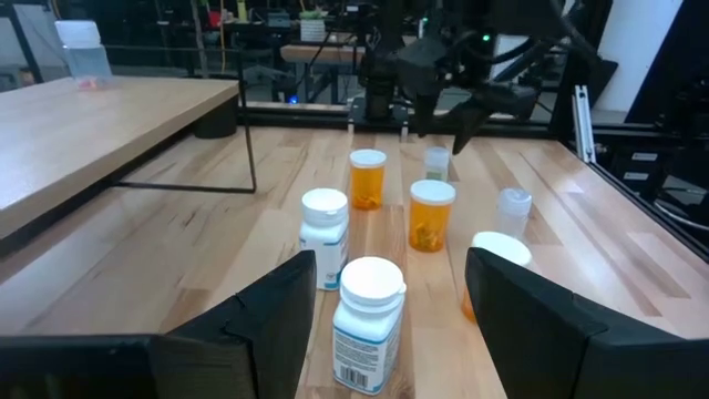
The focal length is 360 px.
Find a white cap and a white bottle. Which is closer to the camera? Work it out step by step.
White cap: at (432, 192), depth ≈ 36.4 cm
White bottle: at (372, 288), depth ≈ 21.4 cm
Comparison: 21.4 < 36.4
Closer to the camera: white bottle
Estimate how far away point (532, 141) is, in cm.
72.1
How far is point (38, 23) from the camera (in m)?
3.378
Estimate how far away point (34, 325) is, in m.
0.286
